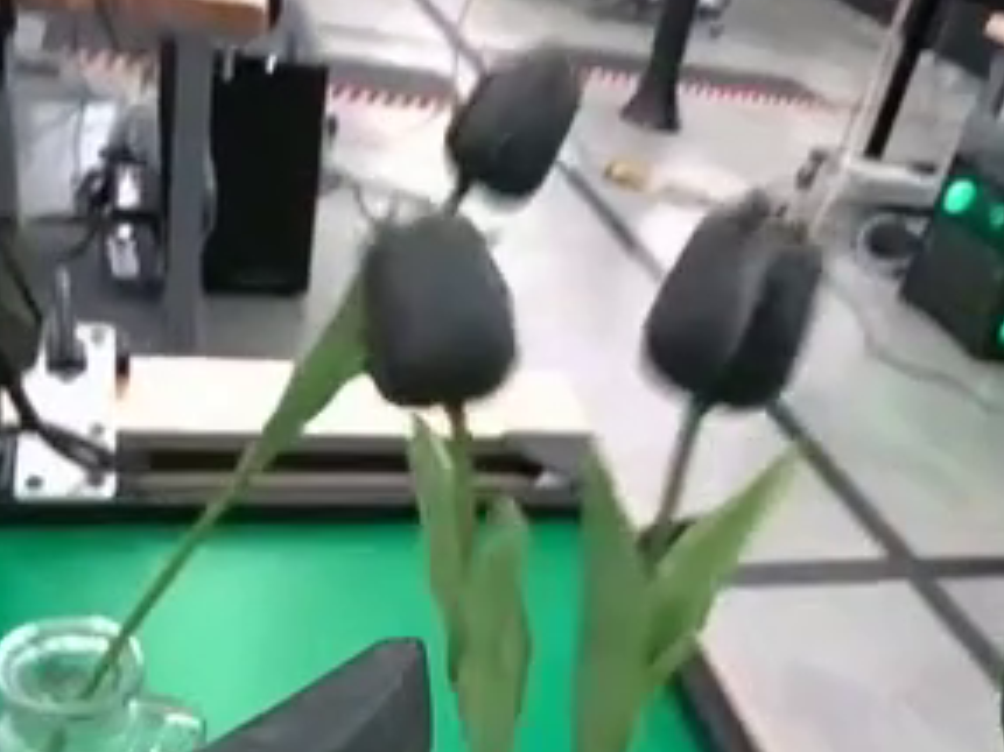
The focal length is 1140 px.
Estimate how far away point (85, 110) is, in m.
2.72
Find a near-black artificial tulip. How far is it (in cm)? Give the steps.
Location: (432, 285)
Edges: (425, 219), (449, 402)
Size in pixels = √((449 - 425)² + (402 - 219)²) = 185 px
Physical size ≈ 4.2 cm
Distance = focal length × physical size / size in pixels = 1140 × 4.2 / 185 = 25.9 cm
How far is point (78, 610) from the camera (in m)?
0.55
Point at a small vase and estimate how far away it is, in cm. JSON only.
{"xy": [75, 743], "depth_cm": 36.2}
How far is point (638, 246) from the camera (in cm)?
333.8
